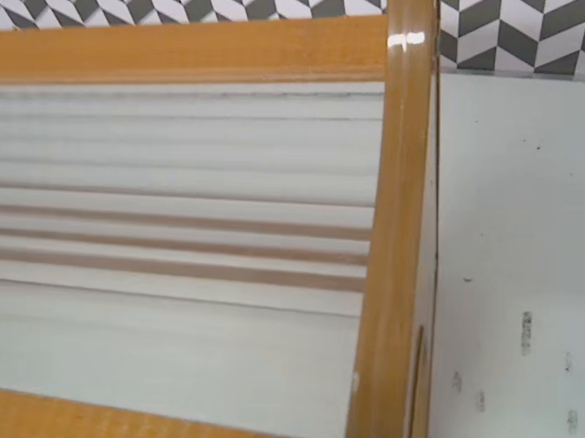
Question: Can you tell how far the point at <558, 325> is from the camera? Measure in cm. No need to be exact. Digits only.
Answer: 30

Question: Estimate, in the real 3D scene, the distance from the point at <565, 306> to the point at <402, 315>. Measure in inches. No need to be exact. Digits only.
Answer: 9

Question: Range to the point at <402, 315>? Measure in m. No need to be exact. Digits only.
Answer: 0.11

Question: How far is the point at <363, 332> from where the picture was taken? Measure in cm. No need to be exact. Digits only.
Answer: 11

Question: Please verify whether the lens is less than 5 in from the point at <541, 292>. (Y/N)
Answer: N

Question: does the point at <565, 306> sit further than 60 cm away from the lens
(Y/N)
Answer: N

